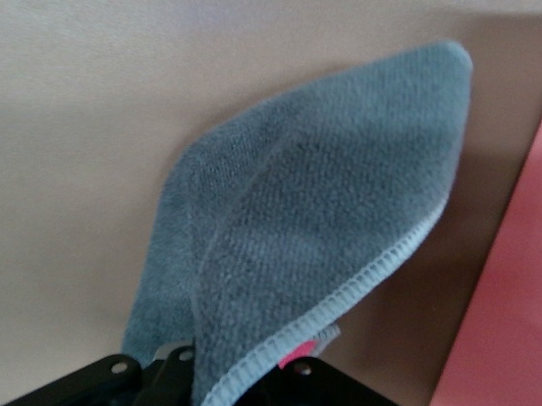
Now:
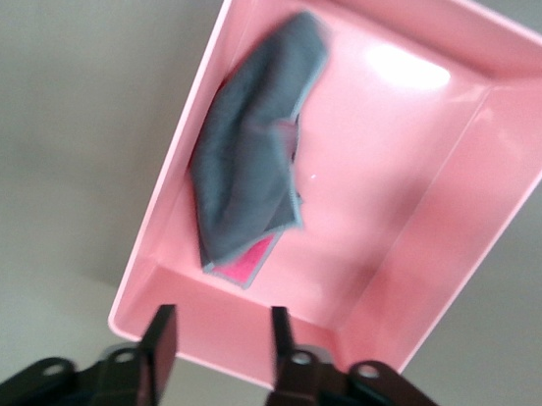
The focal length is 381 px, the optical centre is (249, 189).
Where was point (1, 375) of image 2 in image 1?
out of view
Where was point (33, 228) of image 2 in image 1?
out of view
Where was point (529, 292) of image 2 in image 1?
out of view
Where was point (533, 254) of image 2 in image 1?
out of view
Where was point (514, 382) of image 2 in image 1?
out of view
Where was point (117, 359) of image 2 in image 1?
on the gripper
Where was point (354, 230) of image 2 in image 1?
out of view
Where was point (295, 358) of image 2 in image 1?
on the gripper
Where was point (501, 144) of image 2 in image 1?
out of view
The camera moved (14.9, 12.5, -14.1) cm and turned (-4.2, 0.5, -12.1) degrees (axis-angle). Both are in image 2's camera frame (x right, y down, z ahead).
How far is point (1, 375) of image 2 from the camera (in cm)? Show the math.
In image 1: out of view, so can't triangulate
Estimated depth ~ 45.6 cm
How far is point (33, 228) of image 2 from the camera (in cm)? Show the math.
In image 1: out of view, so can't triangulate
Estimated depth ~ 39.1 cm
